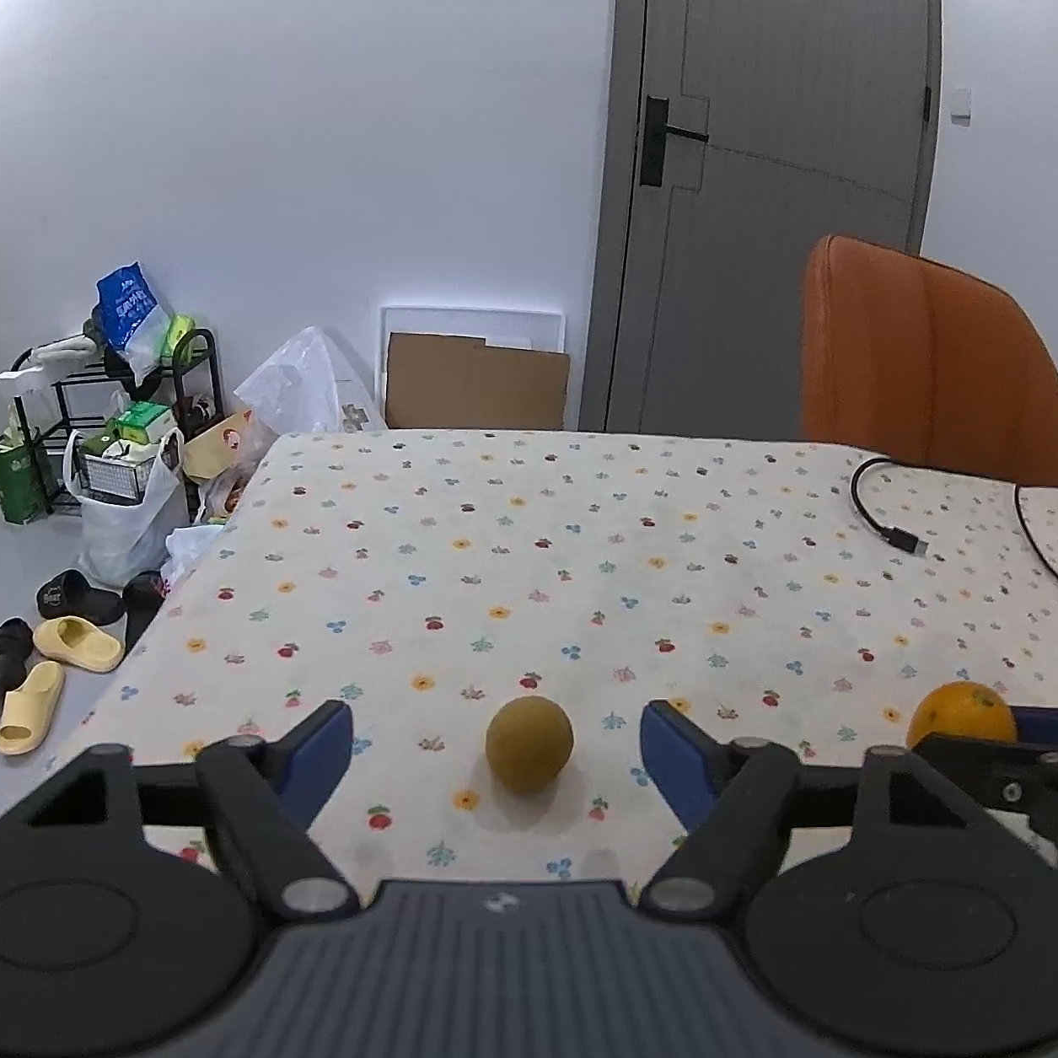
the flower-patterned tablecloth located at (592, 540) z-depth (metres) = 0.291
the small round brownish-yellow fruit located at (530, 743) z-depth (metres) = 0.173
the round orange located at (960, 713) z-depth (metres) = 0.144
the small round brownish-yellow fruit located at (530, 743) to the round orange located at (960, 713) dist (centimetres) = 13.0
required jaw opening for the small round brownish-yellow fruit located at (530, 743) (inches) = 1.0
